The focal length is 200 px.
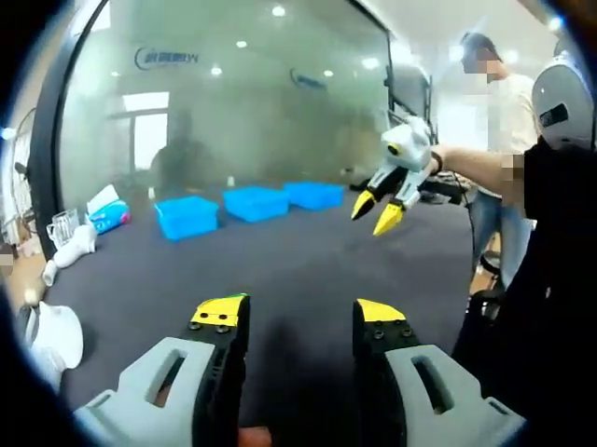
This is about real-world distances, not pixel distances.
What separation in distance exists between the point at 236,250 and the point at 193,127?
1.584 feet

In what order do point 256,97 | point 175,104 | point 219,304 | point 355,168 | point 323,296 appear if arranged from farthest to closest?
point 355,168
point 256,97
point 175,104
point 323,296
point 219,304

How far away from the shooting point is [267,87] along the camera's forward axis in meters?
0.653

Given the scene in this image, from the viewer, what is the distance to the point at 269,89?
662mm

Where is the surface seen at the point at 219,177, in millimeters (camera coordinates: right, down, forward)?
(-296, -135, 636)

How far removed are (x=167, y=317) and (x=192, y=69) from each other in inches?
27.84

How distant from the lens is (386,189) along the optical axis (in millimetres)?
338

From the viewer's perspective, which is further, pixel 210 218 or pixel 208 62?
pixel 208 62

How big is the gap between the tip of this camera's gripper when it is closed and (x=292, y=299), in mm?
79

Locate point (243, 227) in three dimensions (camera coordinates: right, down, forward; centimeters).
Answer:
(-12.8, 2.4, 40.4)

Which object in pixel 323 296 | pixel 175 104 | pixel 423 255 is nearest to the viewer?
pixel 323 296

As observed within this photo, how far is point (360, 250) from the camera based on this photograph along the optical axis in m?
0.303

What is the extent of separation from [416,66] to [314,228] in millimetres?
1158

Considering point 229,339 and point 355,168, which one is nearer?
point 229,339

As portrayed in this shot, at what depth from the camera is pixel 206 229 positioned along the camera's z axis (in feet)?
1.199

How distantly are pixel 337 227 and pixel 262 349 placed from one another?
30.6 centimetres

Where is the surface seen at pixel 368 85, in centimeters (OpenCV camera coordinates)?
(43.0, -88.2, 107.2)

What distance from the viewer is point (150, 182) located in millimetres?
472

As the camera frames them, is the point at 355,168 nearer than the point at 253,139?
No

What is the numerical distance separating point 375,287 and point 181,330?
0.209 metres

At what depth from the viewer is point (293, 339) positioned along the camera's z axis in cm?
14.1

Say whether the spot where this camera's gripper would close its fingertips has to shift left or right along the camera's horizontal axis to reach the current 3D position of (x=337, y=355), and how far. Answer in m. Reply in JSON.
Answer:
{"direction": "right", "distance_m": 0.027}

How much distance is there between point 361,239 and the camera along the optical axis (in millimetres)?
343

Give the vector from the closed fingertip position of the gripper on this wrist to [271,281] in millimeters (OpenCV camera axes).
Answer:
(-36, 27, 99)

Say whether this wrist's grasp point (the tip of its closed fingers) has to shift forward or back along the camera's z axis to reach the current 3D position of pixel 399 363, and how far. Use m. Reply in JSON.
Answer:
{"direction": "back", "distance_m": 0.076}

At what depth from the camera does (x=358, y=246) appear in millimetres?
318

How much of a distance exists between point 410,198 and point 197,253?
1.140 ft
